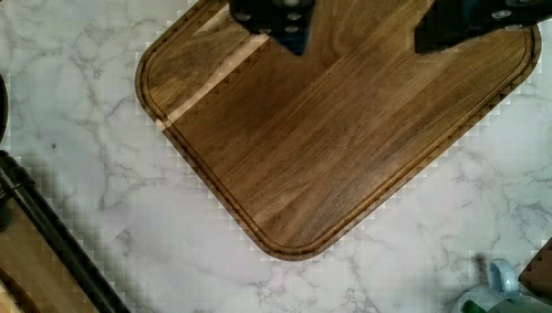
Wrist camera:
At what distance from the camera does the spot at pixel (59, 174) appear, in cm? 49.3 centimetres
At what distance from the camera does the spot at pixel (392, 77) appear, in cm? 44.6 centimetres
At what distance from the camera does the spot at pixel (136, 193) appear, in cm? 48.0 centimetres
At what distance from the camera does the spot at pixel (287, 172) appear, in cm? 44.9 centimetres
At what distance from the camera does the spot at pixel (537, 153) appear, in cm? 44.0 centimetres
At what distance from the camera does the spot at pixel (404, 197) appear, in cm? 44.8 centimetres
